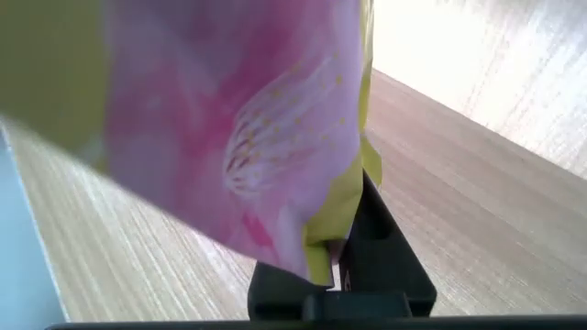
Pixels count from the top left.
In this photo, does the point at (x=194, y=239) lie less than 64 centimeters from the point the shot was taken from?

yes

